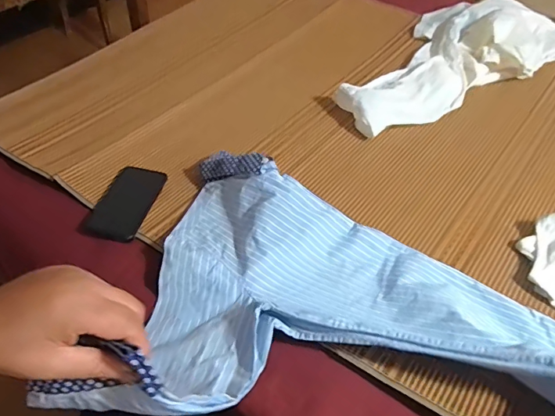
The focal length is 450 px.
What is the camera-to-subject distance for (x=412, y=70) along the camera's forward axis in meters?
1.032

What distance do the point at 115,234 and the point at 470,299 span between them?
0.502 m

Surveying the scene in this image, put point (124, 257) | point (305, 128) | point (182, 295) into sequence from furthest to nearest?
1. point (305, 128)
2. point (124, 257)
3. point (182, 295)

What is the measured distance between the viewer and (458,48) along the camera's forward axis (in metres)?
1.092

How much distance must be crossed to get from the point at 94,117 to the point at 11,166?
7.29 inches

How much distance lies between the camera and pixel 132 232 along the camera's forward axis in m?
0.667

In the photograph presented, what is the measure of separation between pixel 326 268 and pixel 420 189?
26.4 cm

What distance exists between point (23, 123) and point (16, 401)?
54.6 cm

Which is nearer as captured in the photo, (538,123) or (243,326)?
(243,326)

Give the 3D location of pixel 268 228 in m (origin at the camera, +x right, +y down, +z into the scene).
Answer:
(-0.015, 0.030, 0.641)

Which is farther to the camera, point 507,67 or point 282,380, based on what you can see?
point 507,67

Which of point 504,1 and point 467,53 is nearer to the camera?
point 467,53

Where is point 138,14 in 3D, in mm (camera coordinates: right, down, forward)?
(-521, -713, 1727)

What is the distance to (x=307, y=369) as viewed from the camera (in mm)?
529

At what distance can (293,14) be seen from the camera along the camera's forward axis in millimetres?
1269

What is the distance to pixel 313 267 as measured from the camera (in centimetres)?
63.2

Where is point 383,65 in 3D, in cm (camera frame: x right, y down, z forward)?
(23.5, -32.1, 112.4)

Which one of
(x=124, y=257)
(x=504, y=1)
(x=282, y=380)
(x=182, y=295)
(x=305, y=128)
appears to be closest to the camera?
(x=282, y=380)

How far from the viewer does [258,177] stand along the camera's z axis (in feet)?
2.240

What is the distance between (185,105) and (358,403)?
65.6 cm

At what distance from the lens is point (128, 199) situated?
2.312ft

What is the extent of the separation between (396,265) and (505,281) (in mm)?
156

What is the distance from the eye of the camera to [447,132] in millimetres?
929
